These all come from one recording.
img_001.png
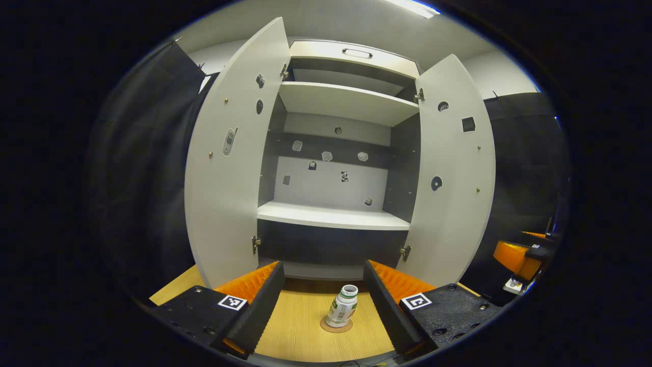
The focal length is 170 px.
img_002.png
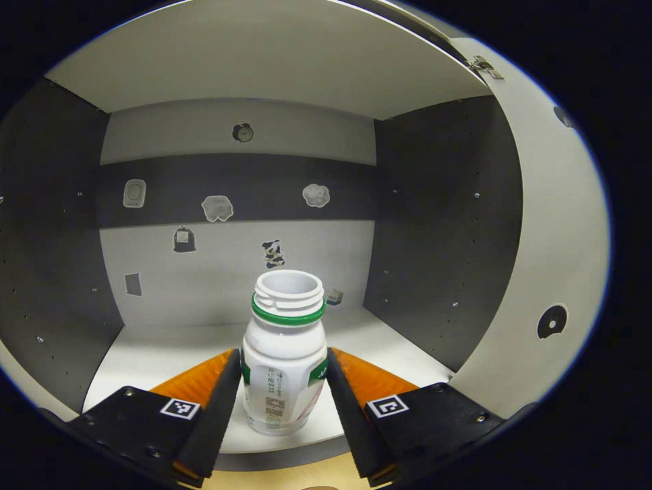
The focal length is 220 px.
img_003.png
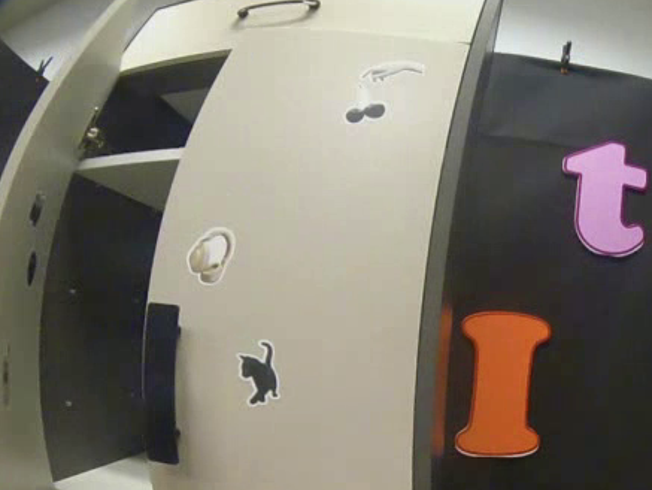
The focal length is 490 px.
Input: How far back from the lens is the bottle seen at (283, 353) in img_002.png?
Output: Maybe 9.1 cm.
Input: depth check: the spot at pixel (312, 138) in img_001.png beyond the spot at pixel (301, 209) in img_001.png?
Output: Yes
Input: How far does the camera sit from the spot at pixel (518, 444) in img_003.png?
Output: Depth: 80.6 cm.
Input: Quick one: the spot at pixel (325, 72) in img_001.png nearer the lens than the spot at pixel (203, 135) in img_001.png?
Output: No
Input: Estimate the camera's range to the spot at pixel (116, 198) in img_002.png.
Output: 20.2 cm.
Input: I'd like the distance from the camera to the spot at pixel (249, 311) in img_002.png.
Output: It's about 34.0 cm away.
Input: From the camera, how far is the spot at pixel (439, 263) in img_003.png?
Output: 46.7 cm from the camera.
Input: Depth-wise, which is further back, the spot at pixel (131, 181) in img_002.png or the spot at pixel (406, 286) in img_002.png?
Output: The spot at pixel (406, 286) in img_002.png is the more distant one.
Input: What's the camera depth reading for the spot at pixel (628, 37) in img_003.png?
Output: 149.5 cm from the camera.
